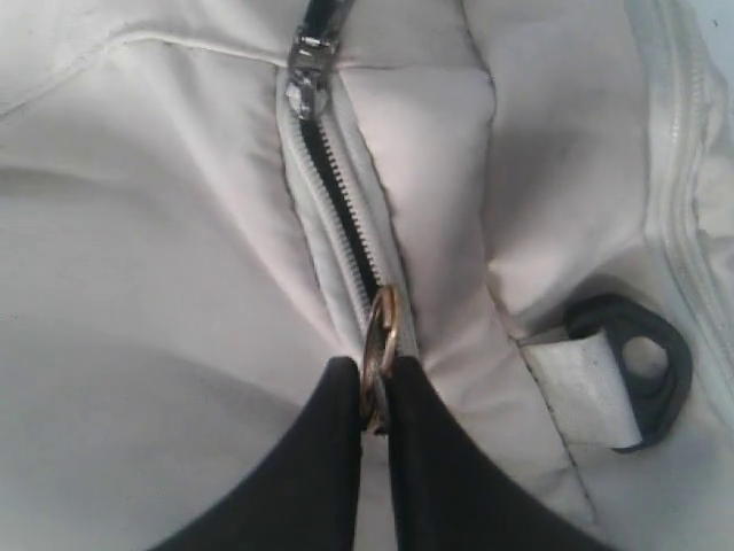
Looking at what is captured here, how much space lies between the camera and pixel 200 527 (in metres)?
0.06

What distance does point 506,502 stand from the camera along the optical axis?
69mm

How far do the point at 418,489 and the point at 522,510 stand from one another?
0.01 metres

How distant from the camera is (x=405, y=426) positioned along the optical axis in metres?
0.09

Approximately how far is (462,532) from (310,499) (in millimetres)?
19

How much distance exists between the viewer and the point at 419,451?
81 millimetres

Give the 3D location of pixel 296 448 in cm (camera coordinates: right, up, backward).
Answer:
(-1.0, -2.9, -8.2)

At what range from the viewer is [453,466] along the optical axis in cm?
7.7

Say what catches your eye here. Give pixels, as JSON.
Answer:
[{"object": "brass-coloured metal ring", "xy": [384, 327]}, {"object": "zipper", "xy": [338, 211]}, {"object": "black D-ring", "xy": [648, 365]}]

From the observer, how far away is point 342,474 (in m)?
0.08

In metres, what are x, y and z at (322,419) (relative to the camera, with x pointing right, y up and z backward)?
(-0.007, -0.027, -0.090)

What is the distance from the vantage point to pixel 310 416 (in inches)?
3.60

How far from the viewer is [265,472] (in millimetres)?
75
